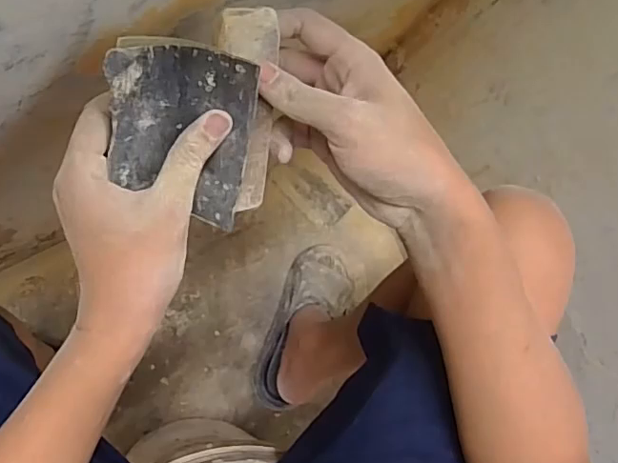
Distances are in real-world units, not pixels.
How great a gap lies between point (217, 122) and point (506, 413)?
0.859 feet

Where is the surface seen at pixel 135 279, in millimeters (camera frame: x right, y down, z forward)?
(-90, 26, 295)

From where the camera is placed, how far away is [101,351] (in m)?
0.295

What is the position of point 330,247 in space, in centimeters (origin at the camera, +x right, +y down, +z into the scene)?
(3.5, 2.6, 96.2)

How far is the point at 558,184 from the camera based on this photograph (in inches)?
23.64

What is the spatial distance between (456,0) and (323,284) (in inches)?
18.57

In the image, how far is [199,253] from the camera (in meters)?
0.915

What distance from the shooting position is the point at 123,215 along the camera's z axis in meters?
0.297

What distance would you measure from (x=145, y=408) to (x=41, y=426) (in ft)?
2.008

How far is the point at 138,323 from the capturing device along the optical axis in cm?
30.1

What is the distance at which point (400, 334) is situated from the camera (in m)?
0.479

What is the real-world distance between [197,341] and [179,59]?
0.660 metres

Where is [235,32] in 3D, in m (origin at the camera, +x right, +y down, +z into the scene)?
(-0.037, -0.109, 0.309)

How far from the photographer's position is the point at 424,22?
2.178ft

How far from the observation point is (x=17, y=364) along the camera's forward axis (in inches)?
15.51

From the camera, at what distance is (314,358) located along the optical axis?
2.475ft

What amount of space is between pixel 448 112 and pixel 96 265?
0.545m
